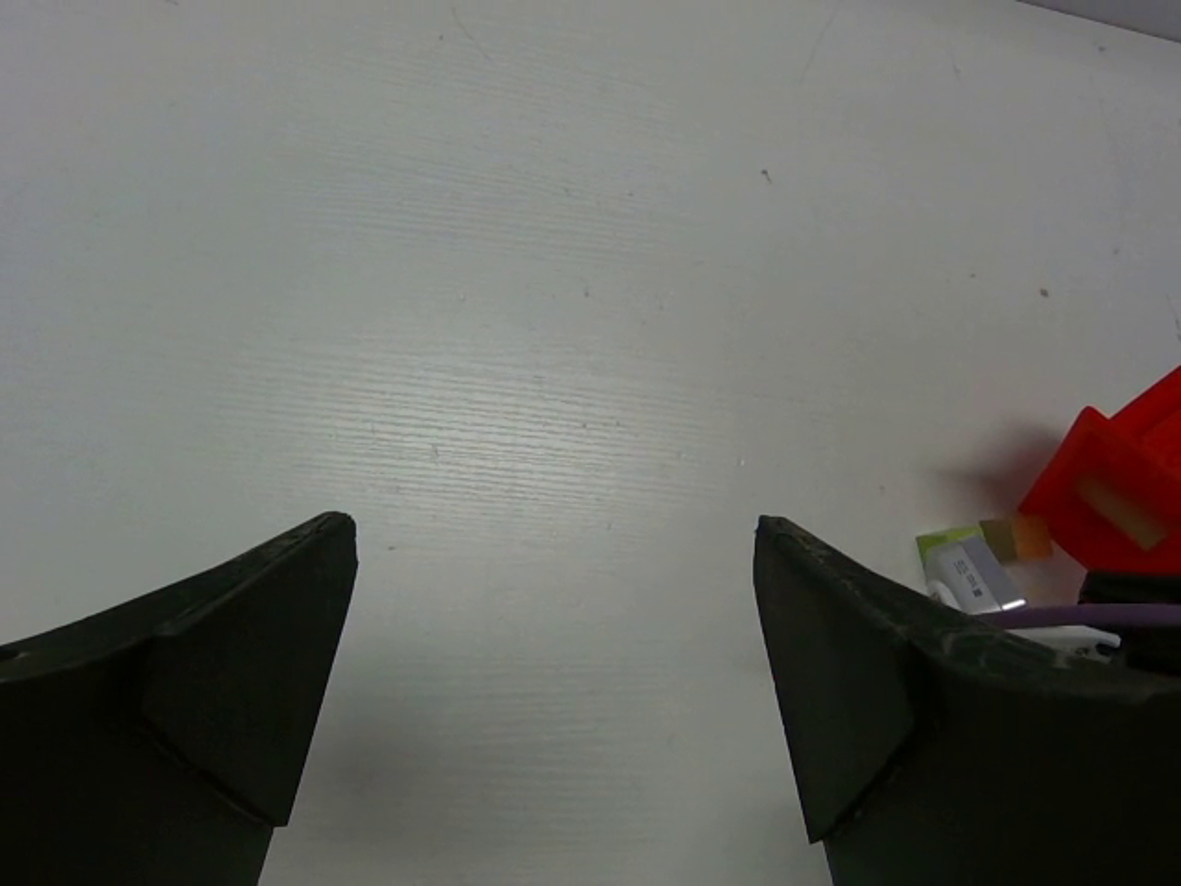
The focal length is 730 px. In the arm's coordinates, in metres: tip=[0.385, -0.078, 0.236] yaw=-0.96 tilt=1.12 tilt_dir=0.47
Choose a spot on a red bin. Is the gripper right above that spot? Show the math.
Red bin: pixel (1126, 445)
Where the gripper would land: (453, 575)
Offset right in the picture ≈ 0.305 m
Offset up in the picture ≈ 0.059 m
Picture right, in the arm's axes = (cos(yaw), sin(yaw)) = (cos(-0.96), sin(-0.96)) = (0.574, -0.819)
Picture up, in the arm's axes = (-sin(yaw), cos(yaw)) = (0.819, 0.574)
Move = offset right * picture right + offset up * picture up = 0.305 * (0.574, -0.819) + 0.059 * (0.819, 0.574) = (0.223, -0.216) m
Goal = tip + move = (0.385, -0.078) + (0.223, -0.216) = (0.608, -0.294) m
Distance to move = sqrt(0.223^2 + (-0.216)^2) = 0.310 m
Lined up (within 0.02 m)? 0.310 >= 0.02, so no
